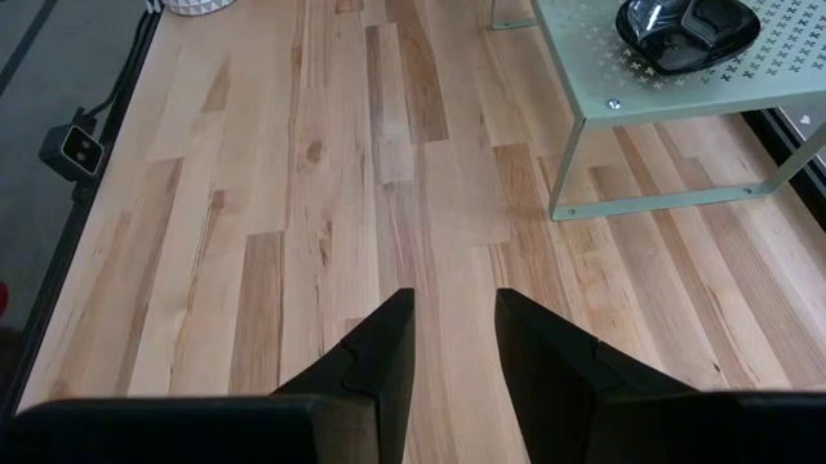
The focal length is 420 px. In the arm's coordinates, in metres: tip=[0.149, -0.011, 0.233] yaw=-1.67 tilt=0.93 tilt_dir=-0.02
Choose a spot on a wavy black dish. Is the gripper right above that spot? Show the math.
Wavy black dish: pixel (689, 34)
Where the gripper would land: (467, 429)
Error right in the image ≈ 0.166 m
Error up in the image ≈ 0.228 m
Image right, in the arm's axes = (cos(yaw), sin(yaw)) = (cos(-1.67), sin(-1.67)) = (-0.099, -0.995)
Image up, in the arm's axes = (-sin(yaw), cos(yaw)) = (0.995, -0.099)
Move = error right × image right + error up × image up = 0.166 × (-0.099, -0.995) + 0.228 × (0.995, -0.099) = (0.210, -0.188) m
Target = tip + move = (0.149, -0.011) + (0.210, -0.188) = (0.359, -0.199) m
Distance to move = √(0.210² + (-0.188)²) = 0.282 m
Lined up (within 0.02 m)? 0.282 ≥ 0.02, so no
